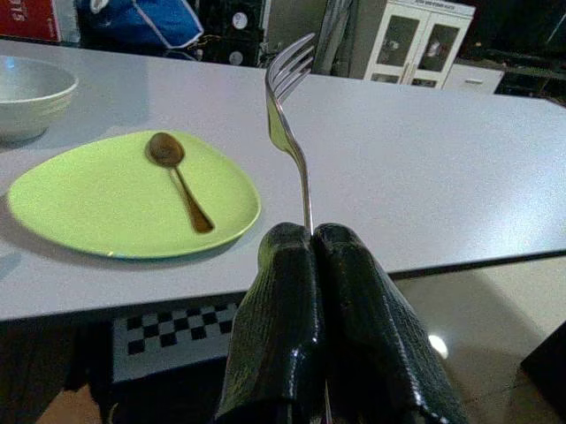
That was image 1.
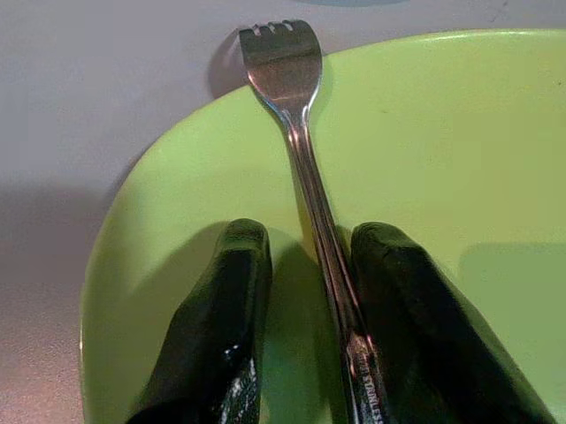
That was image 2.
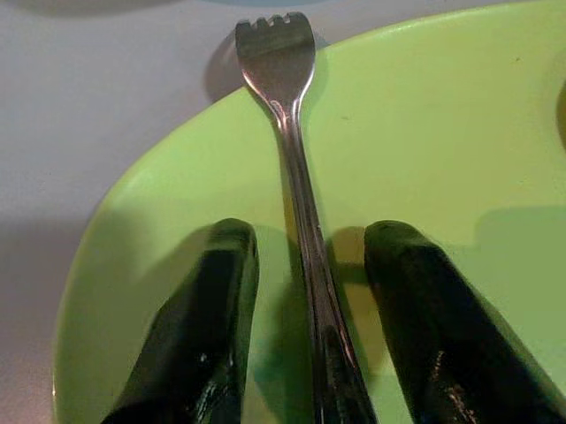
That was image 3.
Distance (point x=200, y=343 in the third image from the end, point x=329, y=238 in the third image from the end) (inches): 28
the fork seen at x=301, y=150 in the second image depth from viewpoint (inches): 5
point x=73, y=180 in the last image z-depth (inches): 5
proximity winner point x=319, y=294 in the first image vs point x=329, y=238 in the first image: point x=319, y=294 in the first image
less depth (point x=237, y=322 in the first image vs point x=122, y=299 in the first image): point x=237, y=322 in the first image
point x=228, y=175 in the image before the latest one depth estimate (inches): 4
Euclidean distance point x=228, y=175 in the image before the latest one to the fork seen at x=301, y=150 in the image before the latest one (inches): 1
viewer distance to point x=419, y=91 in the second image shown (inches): 5
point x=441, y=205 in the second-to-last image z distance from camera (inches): 4
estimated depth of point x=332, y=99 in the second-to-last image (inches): 5
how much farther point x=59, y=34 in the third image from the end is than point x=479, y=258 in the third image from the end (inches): 15
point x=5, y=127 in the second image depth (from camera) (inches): 5
